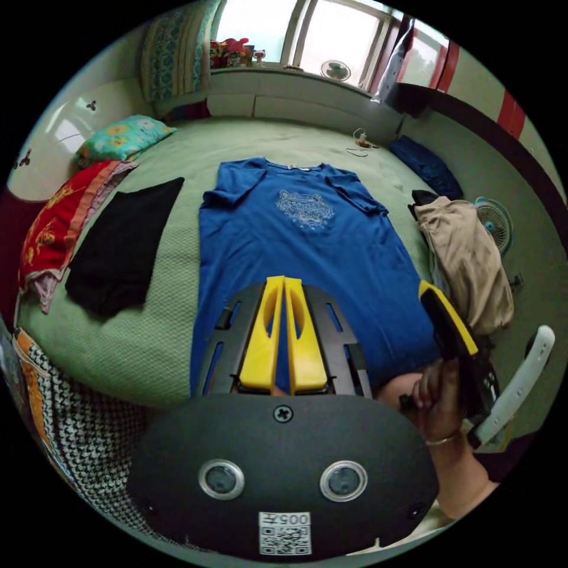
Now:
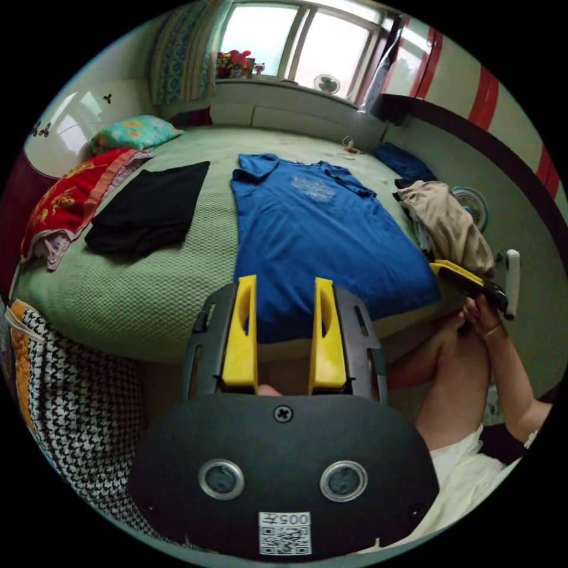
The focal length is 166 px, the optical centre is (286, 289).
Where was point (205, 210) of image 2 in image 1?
[166, 258]
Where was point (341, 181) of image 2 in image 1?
[345, 194]
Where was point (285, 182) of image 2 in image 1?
[269, 203]
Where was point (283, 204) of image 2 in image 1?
[259, 241]
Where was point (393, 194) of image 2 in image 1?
[409, 207]
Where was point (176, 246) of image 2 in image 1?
[138, 307]
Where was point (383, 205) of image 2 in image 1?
[394, 227]
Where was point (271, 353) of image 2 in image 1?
hidden
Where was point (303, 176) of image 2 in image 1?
[295, 190]
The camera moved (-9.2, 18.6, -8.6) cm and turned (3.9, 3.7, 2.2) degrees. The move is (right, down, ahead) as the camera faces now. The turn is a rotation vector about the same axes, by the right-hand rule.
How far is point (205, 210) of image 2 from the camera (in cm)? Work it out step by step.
Match in image 1: (166, 258)
Lens distortion: too large to triangulate
Depth by eye ≈ 42.4 cm
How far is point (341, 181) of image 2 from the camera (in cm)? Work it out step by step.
Match in image 1: (345, 194)
Lens distortion: too large to triangulate
Depth by eye ≈ 69.6 cm
